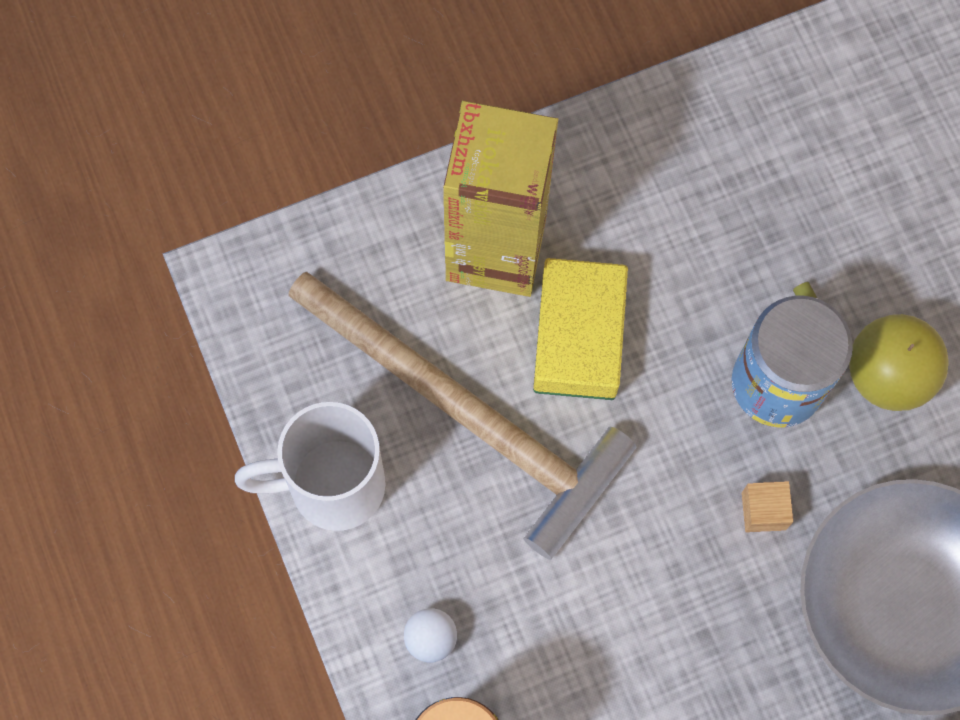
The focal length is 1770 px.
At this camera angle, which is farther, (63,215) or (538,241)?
(63,215)

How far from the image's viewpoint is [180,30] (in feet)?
7.578

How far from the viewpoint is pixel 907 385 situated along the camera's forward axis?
1338mm

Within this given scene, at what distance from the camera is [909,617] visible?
1344 millimetres

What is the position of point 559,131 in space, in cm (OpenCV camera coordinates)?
(6.6, -18.9, 146.3)

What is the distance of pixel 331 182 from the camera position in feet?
7.380

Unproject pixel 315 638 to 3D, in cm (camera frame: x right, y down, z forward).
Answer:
(-12.4, 21.0, 134.0)

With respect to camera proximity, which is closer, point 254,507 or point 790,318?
point 790,318

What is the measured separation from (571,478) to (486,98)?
40.54 inches

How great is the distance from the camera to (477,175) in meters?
1.237

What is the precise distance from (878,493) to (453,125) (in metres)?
1.071

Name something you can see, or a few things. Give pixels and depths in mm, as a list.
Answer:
- box (497,197): 1234 mm
- block (767,507): 1340 mm

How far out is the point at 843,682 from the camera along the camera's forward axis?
1292 mm

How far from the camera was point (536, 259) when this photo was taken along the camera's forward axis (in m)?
1.380

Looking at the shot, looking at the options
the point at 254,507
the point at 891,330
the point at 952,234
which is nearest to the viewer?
the point at 891,330

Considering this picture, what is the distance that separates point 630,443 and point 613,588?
0.111m

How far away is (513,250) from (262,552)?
889 millimetres

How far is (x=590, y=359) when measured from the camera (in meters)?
1.364
